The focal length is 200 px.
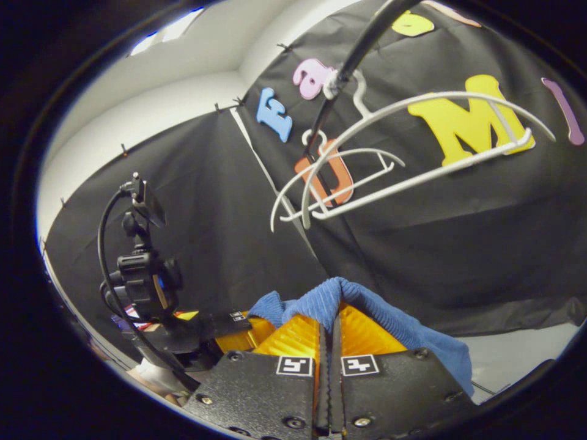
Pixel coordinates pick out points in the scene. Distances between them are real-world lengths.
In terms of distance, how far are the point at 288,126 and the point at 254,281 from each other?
3.099 feet

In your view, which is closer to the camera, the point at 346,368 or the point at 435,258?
the point at 346,368

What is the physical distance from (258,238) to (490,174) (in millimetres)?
1006

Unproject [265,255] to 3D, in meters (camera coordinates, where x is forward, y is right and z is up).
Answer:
(1.006, -0.153, -0.211)

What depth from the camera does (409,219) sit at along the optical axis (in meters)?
0.55

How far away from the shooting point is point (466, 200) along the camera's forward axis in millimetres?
392

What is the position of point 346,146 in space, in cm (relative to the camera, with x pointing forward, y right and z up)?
(61.0, 17.2, 28.7)

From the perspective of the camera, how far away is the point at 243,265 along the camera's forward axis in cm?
108.3

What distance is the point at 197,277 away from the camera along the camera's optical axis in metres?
0.96

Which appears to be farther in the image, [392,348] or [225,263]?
[225,263]

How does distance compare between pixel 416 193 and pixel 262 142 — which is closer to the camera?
pixel 416 193

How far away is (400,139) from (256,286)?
109.6 cm

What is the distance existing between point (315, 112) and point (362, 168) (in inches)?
12.43

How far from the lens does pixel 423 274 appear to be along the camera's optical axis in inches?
22.20

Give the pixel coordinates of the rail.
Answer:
[356,55]

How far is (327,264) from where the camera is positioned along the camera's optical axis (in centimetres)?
81.7

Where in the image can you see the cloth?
[387,318]

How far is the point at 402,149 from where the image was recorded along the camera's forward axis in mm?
481

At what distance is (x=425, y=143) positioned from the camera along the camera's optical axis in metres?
0.42
